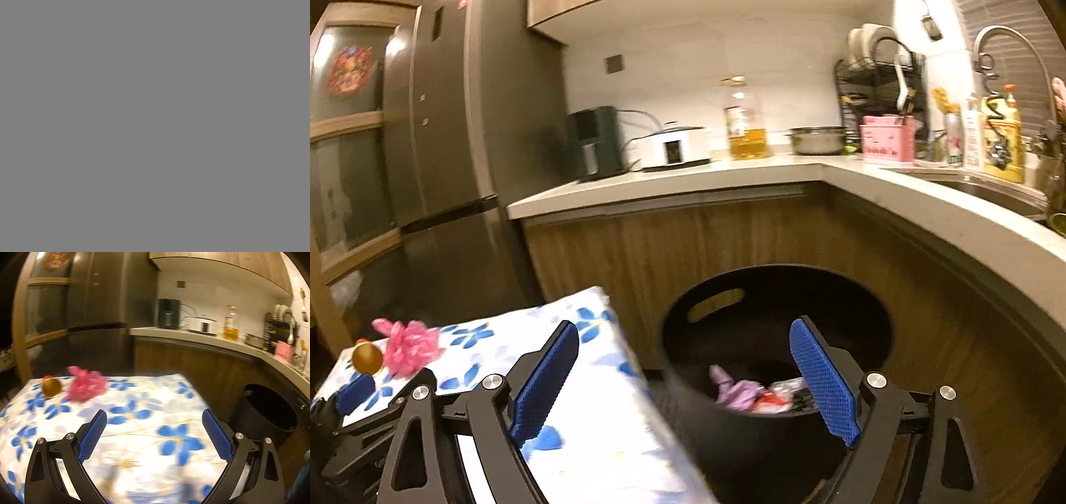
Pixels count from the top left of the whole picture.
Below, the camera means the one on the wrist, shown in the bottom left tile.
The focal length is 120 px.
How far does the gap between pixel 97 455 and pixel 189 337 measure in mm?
760

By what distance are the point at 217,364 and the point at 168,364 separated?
356 mm

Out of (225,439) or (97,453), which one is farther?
(97,453)

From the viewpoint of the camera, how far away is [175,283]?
39.59 inches

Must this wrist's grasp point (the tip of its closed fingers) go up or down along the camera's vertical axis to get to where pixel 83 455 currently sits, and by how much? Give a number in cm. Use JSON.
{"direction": "down", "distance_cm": 1.7}

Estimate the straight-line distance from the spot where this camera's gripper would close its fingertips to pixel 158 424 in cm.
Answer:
13.2

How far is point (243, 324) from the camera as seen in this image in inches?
37.14

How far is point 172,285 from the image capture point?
1.030 meters

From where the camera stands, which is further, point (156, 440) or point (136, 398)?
point (136, 398)

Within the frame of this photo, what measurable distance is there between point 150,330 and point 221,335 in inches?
31.02

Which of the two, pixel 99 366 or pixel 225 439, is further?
pixel 99 366

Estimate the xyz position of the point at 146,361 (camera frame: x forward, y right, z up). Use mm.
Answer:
(912, -62, 129)

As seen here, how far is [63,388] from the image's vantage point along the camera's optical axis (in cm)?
33.0

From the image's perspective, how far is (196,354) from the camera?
0.757 meters

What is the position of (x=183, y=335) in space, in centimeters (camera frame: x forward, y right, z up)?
(72.7, 18.9, 27.7)

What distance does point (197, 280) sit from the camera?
2.987 feet

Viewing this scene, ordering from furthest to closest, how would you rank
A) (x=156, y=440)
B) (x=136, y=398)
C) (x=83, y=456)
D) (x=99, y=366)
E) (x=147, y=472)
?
(x=99, y=366)
(x=136, y=398)
(x=156, y=440)
(x=147, y=472)
(x=83, y=456)

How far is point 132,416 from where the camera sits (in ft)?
0.845

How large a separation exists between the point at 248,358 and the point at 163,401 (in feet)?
2.343

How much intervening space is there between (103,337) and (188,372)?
670 millimetres

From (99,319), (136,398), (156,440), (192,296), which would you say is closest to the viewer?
(156,440)

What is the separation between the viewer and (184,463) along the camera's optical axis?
16.3 centimetres

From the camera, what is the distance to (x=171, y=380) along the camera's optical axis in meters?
0.471

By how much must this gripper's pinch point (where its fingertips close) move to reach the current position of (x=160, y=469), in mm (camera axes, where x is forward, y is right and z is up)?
(21, 10, -110)

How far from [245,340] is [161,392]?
3.685 ft

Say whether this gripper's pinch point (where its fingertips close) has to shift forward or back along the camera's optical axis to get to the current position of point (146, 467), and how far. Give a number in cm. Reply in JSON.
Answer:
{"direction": "forward", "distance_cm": 2.2}

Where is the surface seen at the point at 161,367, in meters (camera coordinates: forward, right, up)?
(0.883, 0.054, 0.087)
